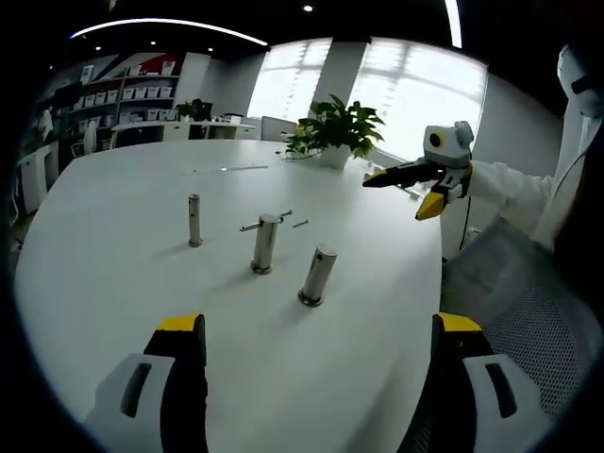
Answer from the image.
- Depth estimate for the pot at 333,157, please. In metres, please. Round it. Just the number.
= 0.9
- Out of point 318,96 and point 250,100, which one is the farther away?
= point 250,100
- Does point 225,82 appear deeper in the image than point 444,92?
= yes
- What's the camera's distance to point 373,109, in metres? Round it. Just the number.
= 0.8
